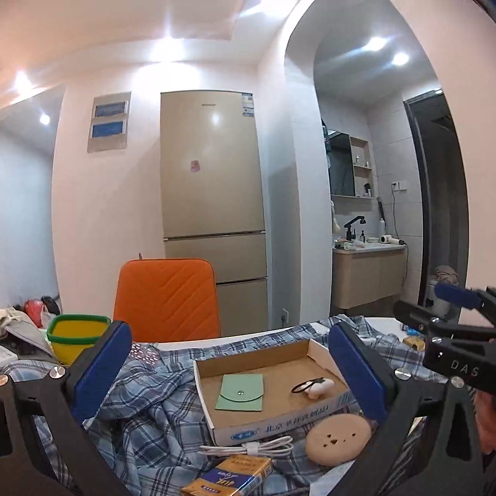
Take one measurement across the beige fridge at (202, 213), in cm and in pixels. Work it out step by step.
Real size ≈ 51.1 cm
Edge pixels: (162, 216), (263, 210)
Size in pixels = √((263 − 162)² + (216 − 210)²) = 101 px
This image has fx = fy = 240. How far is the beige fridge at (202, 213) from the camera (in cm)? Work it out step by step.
Depth = focal length × real size / size in pixels = 240 × 51.1 / 101 = 121.4 cm
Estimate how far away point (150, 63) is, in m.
1.40
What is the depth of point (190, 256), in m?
1.15
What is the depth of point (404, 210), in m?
1.66
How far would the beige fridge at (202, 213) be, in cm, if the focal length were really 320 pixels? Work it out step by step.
Depth = focal length × real size / size in pixels = 320 × 51.1 / 101 = 161.9 cm
